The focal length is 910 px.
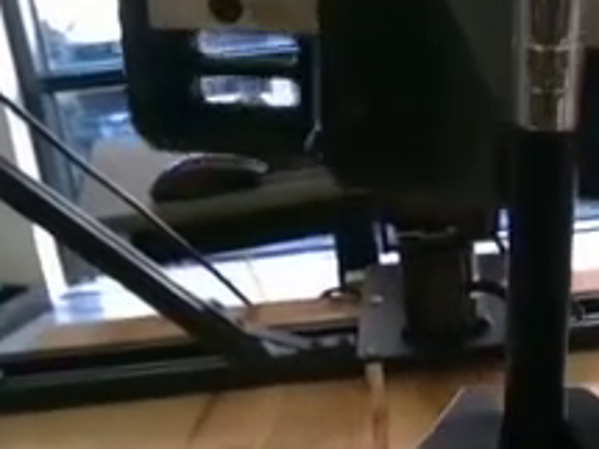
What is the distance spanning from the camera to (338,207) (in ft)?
3.139

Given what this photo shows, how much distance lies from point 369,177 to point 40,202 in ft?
1.706

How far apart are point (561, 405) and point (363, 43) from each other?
77 millimetres

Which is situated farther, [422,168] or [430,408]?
[430,408]

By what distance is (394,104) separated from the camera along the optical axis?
15.0 cm

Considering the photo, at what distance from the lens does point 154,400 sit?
669mm

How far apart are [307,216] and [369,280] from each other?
21.4 centimetres

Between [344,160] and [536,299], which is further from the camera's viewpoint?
[344,160]

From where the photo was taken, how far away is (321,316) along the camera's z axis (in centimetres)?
74.3

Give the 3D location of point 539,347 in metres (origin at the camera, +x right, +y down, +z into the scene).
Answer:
(0.024, 0.012, 0.087)

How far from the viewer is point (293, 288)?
86.6 centimetres

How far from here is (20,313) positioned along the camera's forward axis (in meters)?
3.720

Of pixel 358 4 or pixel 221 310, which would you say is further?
pixel 221 310

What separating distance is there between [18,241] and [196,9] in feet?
12.123

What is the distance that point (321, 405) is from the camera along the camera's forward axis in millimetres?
612

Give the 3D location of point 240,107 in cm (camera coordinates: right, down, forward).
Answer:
(-1.1, -2.3, 18.3)

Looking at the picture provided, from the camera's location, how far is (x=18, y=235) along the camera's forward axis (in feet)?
12.156

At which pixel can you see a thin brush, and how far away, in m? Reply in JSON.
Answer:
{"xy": [539, 96], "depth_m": 0.081}
